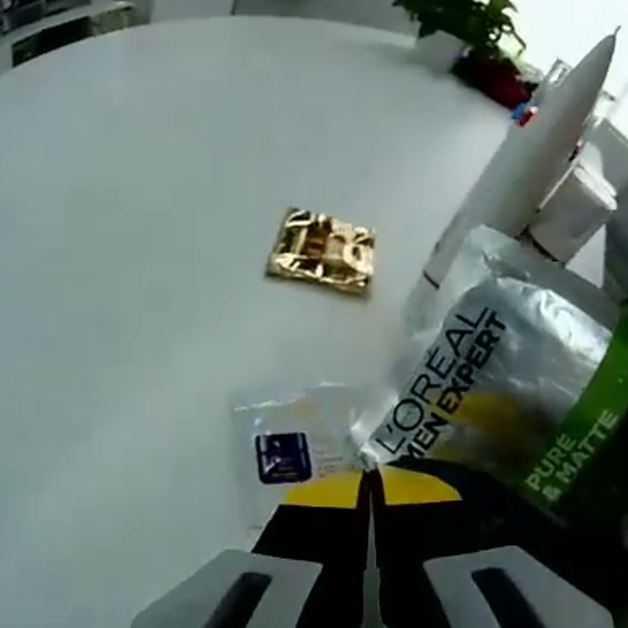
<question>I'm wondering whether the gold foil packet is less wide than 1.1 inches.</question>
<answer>No.</answer>
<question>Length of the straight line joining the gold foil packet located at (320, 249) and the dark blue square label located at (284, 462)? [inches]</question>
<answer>Around 5.0 inches.</answer>
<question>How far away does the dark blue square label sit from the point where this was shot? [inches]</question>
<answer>Around 5.3 inches.</answer>
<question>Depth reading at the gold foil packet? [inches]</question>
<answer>Around 8.2 inches.</answer>
